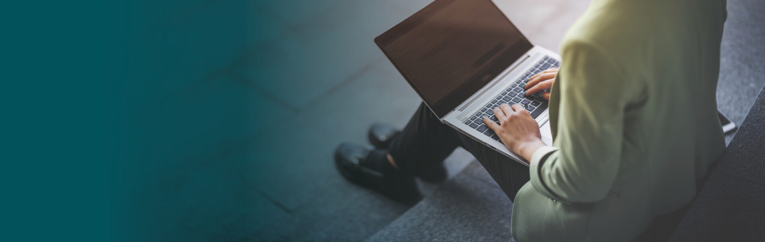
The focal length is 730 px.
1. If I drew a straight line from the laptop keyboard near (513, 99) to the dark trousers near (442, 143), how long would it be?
Approximately 0.30m.
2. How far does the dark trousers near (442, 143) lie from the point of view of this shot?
Approximately 1.96m.
